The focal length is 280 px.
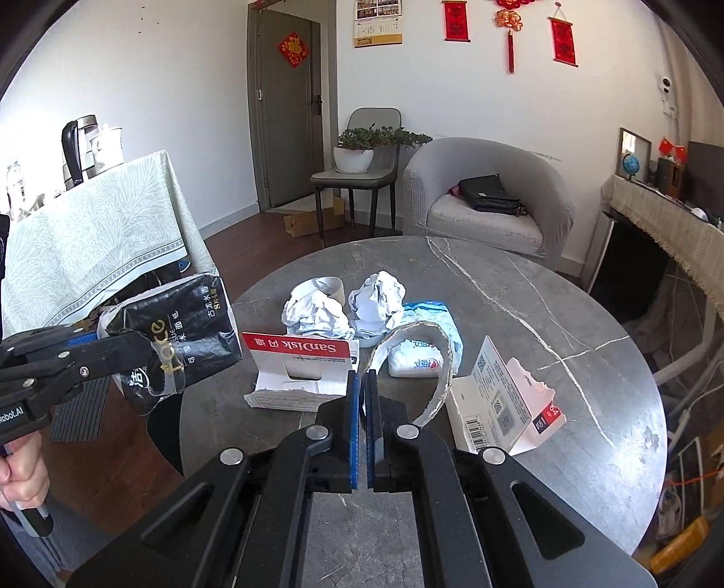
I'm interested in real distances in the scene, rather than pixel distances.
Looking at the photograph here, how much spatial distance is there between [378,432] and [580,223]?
1768 millimetres

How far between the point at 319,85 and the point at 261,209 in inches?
57.66

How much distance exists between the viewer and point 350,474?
0.066 meters

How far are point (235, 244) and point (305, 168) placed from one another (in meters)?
1.264

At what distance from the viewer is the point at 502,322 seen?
0.258 metres

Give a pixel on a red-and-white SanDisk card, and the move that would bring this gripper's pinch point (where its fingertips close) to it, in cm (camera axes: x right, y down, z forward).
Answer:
[300, 362], offset (-4.4, 0.4, 5.8)

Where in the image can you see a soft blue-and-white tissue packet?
[425, 344]

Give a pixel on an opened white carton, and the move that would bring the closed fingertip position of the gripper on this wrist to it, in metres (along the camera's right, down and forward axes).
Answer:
(502, 403), offset (0.087, 0.025, 0.021)

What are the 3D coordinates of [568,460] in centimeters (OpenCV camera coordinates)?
(14.7, 11.0, 13.2)

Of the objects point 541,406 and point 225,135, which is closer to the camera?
point 541,406

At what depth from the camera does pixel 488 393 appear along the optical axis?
0.168 metres

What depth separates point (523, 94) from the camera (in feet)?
3.189

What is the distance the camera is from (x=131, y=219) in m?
0.462

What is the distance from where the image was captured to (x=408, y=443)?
73mm

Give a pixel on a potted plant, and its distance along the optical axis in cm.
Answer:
(357, 149), 126.1 cm

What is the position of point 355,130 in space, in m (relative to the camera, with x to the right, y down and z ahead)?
(-0.030, -0.888, 1.214)

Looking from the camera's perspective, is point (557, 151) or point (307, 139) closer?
point (557, 151)

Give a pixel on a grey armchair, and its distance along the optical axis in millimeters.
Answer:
(488, 200), 1063 millimeters

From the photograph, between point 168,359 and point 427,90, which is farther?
point 427,90

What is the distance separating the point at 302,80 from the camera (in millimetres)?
1984

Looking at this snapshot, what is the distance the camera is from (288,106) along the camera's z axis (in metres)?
2.020

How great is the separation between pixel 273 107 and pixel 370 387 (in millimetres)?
2640

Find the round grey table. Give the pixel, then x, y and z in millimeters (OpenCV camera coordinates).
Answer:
[521, 290], at (200, -19, 306)
